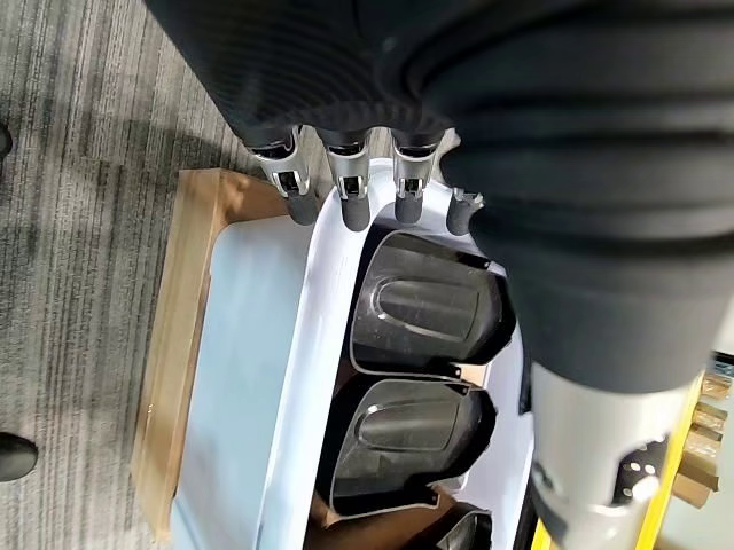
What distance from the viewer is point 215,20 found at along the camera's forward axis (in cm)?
6.0

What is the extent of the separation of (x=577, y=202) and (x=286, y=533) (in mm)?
225

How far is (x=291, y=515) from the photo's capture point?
202 mm

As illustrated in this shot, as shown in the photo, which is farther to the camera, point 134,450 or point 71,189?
point 134,450

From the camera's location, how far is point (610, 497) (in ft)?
0.21

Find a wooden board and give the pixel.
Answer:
(173, 344)

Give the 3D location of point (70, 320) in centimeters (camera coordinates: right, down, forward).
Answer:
(-41.9, 3.4, 49.4)

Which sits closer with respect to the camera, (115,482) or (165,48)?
(165,48)

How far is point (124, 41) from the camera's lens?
479mm

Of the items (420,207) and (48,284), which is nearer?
(420,207)

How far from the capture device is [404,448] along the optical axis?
384 millimetres

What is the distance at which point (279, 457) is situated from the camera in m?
0.20

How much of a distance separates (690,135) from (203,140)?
638 millimetres

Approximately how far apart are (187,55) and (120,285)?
22.07 inches

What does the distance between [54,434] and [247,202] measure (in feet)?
1.42

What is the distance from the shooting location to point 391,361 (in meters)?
0.35

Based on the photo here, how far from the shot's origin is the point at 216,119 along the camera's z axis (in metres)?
0.57

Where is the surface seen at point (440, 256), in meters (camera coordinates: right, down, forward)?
(0.066, -0.039, 0.357)
